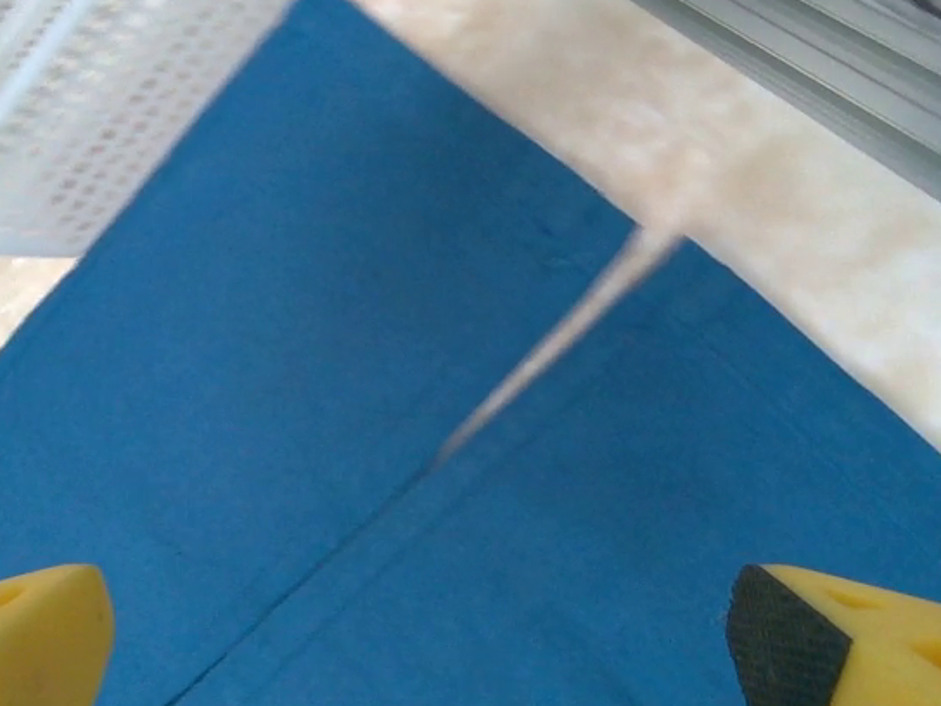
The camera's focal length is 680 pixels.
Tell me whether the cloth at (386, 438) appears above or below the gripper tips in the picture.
above
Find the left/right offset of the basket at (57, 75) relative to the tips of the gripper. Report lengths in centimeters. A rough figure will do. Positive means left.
15
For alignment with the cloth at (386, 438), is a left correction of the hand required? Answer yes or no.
yes
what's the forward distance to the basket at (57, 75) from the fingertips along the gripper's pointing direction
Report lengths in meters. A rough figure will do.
0.22
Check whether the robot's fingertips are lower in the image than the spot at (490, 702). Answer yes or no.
no
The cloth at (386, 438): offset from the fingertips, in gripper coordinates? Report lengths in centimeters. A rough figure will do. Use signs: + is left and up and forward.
(1, -8, 16)
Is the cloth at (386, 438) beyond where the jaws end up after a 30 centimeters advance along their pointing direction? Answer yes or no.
no
